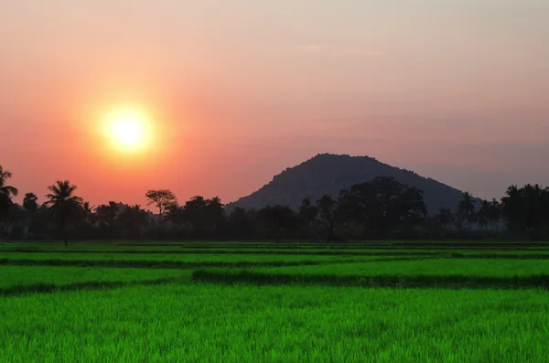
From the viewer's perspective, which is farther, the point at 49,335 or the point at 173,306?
the point at 173,306

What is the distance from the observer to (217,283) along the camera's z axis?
740 inches

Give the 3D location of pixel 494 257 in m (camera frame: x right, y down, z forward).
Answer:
(14.76, 5.09, 35.31)

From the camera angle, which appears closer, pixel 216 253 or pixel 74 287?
pixel 74 287

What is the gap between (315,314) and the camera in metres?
10.7

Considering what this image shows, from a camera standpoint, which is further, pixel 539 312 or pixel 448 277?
pixel 448 277

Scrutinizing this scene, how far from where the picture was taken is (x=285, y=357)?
6844 mm

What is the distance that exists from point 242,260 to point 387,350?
24.1m

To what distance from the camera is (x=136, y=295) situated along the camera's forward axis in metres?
14.2

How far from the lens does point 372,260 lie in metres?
31.6

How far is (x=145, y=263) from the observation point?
30.9m

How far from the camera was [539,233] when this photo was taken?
76.1 metres

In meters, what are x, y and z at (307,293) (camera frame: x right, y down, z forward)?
(0.95, 3.18, 14.98)

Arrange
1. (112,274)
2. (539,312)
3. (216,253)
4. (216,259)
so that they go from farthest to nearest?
1. (216,253)
2. (216,259)
3. (112,274)
4. (539,312)

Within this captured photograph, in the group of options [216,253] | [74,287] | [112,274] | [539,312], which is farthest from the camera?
[216,253]

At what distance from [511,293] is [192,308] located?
28.7 ft

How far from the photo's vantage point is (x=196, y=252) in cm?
4309

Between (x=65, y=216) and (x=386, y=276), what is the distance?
59142mm

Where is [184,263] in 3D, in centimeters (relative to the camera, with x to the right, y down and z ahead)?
(-516, 471, 3012)

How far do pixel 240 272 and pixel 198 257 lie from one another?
1319 centimetres

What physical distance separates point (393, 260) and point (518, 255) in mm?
10244

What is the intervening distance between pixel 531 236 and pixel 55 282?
74007 millimetres

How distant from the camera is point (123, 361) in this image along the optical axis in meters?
6.58
